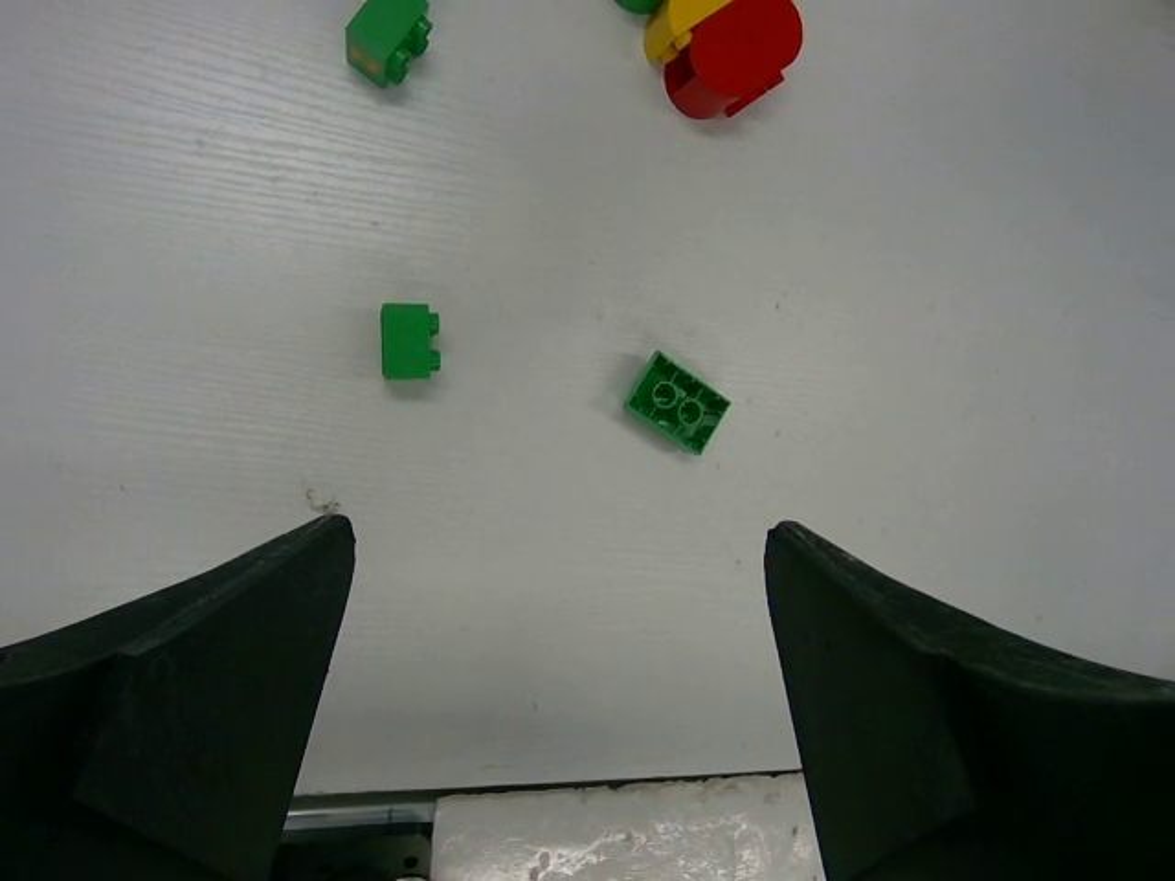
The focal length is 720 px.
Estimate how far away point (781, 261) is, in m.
0.379
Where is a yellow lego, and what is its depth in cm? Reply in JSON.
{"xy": [671, 28], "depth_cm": 32.1}
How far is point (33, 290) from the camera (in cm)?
28.3
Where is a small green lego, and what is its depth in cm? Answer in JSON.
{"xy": [671, 399], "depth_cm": 34.7}
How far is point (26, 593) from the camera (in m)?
0.292
